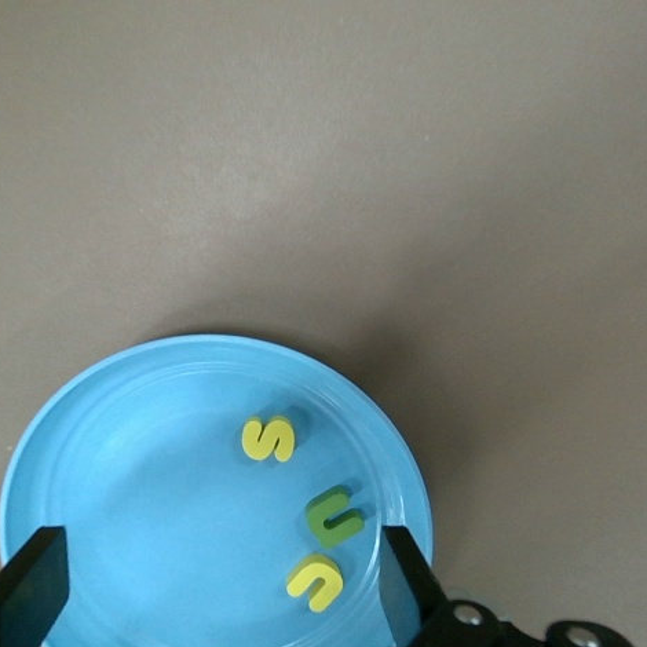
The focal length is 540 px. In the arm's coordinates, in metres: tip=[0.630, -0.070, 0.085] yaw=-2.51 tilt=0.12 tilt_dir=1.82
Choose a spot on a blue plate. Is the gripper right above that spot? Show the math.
Blue plate: at (189, 533)
Going straight down, the gripper lands at: (244, 438)
Error right in the picture: about -0.029 m
Error up in the picture: about -0.051 m
Picture right, in the arm's axes = (cos(yaw), sin(yaw)) = (cos(-2.51), sin(-2.51)) = (-0.807, -0.590)
Picture up, in the arm's axes = (-sin(yaw), cos(yaw)) = (0.590, -0.807)
Move = error right * picture right + error up * picture up = -0.029 * (-0.807, -0.590) + (-0.051) * (0.590, -0.807) = (-0.007, 0.058) m
Goal = tip + move = (0.630, -0.070) + (-0.007, 0.058) = (0.623, -0.012) m
Distance to move = sqrt((-0.007)^2 + 0.058^2) = 0.058 m
Lined up (within 0.02 m)? 0.058 >= 0.02, so no
